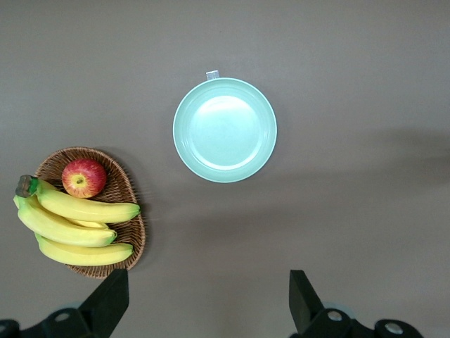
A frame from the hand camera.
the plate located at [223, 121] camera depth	53.3 cm.
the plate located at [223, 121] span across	19.6 cm.
